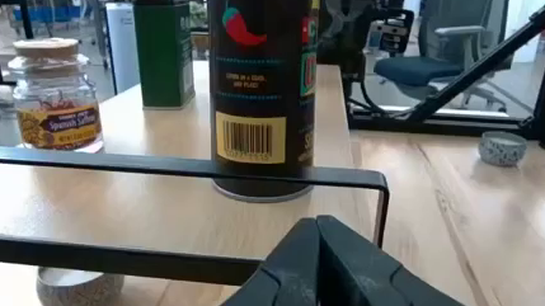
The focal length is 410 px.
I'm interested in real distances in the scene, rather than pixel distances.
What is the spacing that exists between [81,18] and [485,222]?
4.849 m

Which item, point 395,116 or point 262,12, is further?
point 395,116

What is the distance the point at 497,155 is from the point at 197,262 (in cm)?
66.4

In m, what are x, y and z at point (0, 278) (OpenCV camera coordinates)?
(-0.246, 0.114, 0.370)

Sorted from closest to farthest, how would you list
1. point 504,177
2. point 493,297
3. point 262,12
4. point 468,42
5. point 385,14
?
1. point 262,12
2. point 493,297
3. point 385,14
4. point 504,177
5. point 468,42

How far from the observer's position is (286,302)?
61mm

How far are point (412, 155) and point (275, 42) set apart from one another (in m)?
0.588

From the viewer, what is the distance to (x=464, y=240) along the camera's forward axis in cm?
45.4

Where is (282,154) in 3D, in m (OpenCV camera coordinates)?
(0.004, 0.001, 0.173)

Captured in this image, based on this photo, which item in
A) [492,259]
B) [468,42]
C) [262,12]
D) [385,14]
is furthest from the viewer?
[468,42]

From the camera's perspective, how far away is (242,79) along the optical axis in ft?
0.536

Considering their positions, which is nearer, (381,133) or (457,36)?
(381,133)

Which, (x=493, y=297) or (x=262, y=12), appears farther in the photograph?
(x=493, y=297)

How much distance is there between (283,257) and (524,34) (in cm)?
81.3

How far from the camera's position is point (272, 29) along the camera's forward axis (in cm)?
15.6

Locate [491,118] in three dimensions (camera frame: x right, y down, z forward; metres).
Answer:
(0.438, -0.069, 0.815)

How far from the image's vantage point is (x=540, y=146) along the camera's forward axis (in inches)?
28.99

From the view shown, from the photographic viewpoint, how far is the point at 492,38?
11.252ft

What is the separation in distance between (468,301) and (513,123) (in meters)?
0.553

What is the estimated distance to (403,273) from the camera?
69 mm

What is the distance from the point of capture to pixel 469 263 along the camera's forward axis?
16.25 inches

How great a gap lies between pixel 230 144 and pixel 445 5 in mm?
3506

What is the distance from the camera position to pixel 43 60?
270 millimetres
